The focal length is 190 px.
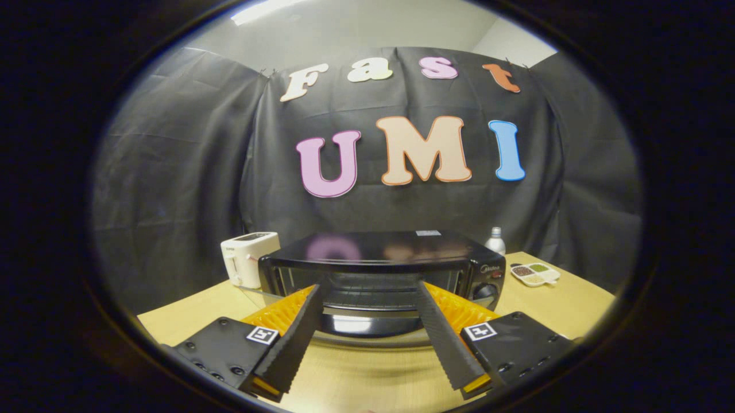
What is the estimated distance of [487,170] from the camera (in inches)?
24.91

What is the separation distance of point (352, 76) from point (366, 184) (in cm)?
67.6

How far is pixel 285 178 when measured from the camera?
75.9cm

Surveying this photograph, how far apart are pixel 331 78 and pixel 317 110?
0.854 ft

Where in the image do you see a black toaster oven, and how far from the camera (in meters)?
(382, 253), 0.249 meters

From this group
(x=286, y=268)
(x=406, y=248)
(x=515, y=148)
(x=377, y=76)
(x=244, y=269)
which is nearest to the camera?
(x=286, y=268)

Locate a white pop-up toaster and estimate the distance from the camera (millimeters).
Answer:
(248, 258), 382 millimeters

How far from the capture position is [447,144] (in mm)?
641

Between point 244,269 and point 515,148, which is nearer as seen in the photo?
point 244,269

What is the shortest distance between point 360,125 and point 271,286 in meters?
0.713

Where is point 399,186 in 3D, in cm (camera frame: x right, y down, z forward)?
(10.5, -11.7, 68.9)

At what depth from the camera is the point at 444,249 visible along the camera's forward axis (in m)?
0.248

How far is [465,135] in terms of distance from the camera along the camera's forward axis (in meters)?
0.625

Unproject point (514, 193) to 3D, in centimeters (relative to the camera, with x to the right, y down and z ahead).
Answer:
(61.1, -10.1, 62.9)

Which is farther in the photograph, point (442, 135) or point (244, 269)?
point (442, 135)

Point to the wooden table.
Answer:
(368,373)

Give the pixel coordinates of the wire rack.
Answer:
(368, 289)

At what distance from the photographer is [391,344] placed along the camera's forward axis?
0.764 feet

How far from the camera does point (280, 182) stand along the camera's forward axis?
0.763 metres

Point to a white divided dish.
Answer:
(535, 274)

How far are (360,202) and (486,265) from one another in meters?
0.570

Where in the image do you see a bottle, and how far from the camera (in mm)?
(495, 240), 423 mm

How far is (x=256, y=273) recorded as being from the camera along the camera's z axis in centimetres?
42.2
